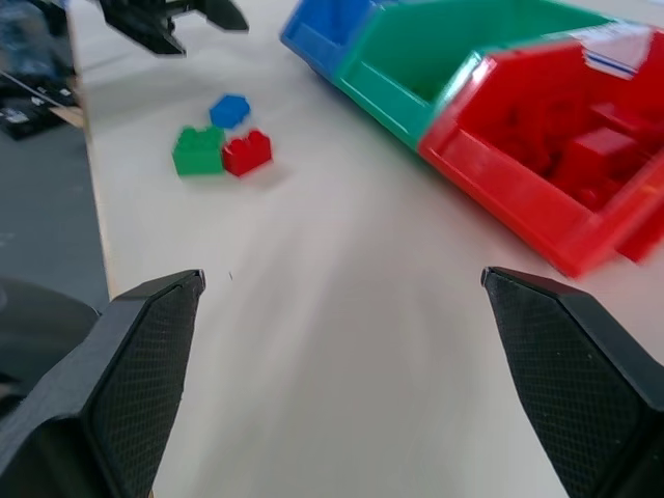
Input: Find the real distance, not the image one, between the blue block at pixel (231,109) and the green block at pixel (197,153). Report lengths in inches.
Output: around 2.7 in
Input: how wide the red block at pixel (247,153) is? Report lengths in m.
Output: around 0.022 m
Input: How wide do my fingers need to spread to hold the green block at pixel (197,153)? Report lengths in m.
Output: around 0.031 m
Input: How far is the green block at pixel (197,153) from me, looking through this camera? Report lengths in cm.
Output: around 26.9 cm
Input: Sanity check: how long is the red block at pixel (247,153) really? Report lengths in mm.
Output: around 35 mm
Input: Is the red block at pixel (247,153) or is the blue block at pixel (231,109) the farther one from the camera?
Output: the blue block
